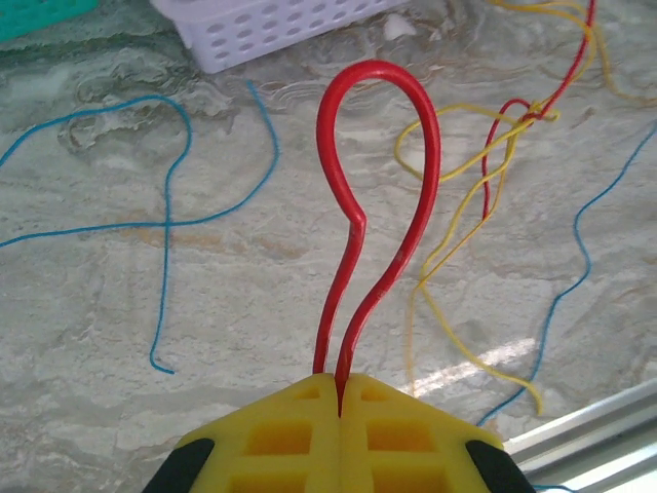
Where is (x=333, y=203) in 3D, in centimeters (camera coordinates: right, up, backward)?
(0.0, 2.8, -26.1)

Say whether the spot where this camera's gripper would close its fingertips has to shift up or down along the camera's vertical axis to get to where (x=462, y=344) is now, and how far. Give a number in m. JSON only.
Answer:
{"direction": "down", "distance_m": 0.030}

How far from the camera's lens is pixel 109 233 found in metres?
0.24

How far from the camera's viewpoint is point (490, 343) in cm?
27.2

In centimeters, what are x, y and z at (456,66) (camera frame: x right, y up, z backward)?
(8.5, 12.5, -27.6)

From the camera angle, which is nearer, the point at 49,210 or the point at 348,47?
the point at 49,210

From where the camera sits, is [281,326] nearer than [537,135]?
Yes

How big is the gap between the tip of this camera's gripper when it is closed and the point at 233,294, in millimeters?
170

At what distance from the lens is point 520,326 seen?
10.87 inches

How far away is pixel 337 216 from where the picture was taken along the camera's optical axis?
0.26 m

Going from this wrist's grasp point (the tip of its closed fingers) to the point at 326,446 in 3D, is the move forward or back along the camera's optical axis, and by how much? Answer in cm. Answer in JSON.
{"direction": "back", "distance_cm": 3.1}

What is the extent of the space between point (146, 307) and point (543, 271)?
26.3 centimetres

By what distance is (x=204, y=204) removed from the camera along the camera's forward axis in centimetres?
25.0

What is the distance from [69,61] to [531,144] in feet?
1.00

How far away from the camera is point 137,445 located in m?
0.24

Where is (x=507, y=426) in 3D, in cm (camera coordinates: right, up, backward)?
(11.9, -12.2, -27.2)

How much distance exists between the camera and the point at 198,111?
25.1 cm

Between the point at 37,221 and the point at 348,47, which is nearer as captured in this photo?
the point at 37,221

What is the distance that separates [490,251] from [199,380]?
0.679ft

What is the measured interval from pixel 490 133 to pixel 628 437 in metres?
0.24

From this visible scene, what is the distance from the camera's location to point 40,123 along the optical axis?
0.24m

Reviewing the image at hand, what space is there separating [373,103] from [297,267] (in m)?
0.12

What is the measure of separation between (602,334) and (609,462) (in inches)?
3.55

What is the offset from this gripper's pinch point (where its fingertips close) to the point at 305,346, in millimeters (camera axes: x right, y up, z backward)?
(-19, -28, -162)

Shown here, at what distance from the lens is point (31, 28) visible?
0.757 feet
